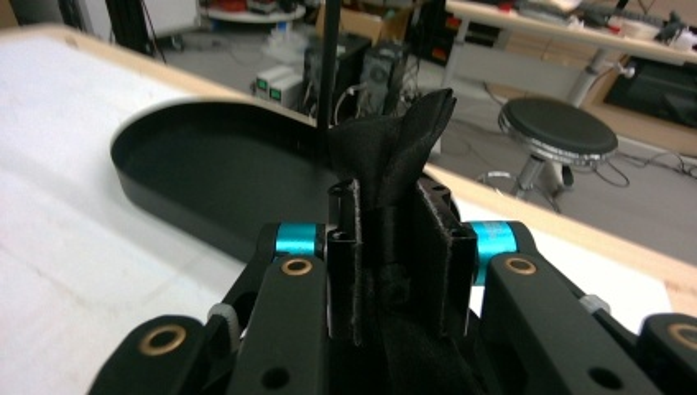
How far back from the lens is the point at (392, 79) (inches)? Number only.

65.6

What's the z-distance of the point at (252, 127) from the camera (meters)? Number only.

0.369

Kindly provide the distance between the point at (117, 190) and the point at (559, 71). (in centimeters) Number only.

182.5

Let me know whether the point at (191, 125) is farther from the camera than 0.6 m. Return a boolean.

false

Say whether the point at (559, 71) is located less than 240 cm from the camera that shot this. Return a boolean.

true

